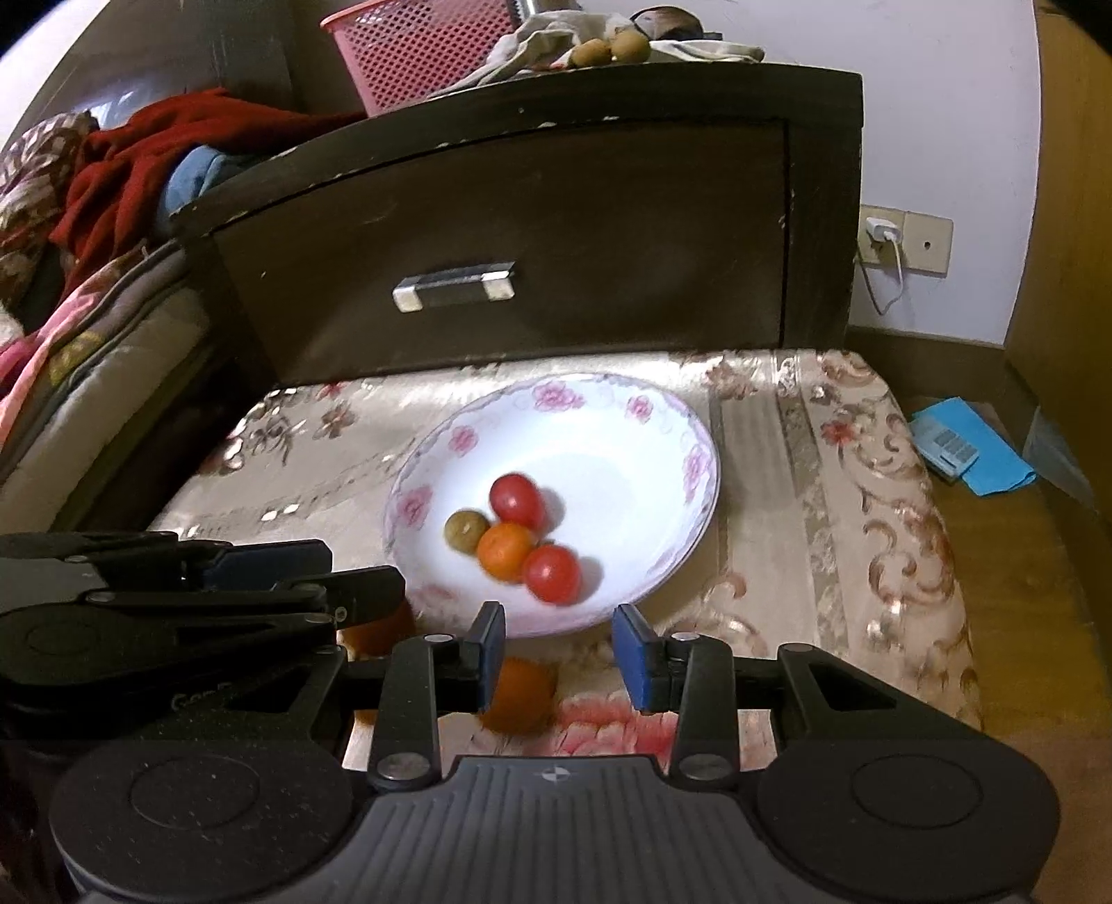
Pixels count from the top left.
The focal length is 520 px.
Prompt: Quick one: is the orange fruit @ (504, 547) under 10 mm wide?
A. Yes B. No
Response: B

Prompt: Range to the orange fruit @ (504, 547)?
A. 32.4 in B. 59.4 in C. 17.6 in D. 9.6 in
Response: D

